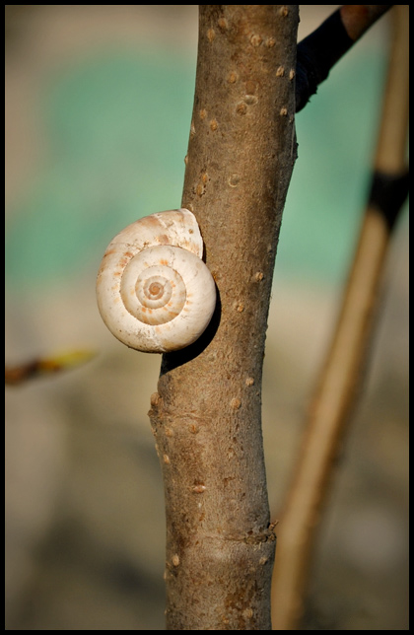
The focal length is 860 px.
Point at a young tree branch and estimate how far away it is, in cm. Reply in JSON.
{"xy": [239, 325], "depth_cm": 9.4}
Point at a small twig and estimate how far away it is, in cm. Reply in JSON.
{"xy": [346, 345], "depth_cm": 15.2}
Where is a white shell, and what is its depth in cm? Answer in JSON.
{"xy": [157, 283], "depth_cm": 9.7}
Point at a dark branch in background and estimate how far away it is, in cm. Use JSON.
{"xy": [330, 45], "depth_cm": 11.0}
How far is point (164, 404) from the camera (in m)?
0.097
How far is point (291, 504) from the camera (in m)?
0.152
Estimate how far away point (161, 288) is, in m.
0.097
